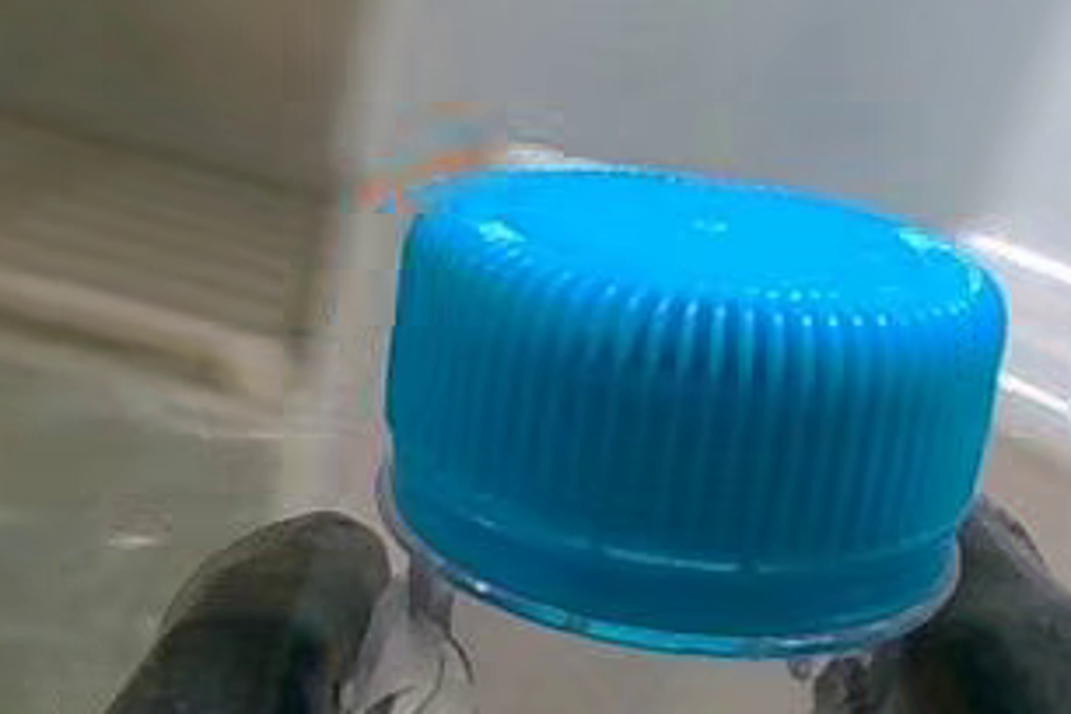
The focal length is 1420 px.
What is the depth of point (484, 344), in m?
0.068
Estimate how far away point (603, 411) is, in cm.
6.5
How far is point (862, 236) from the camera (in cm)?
7.7
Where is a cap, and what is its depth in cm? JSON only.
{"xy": [691, 404], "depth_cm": 6.4}
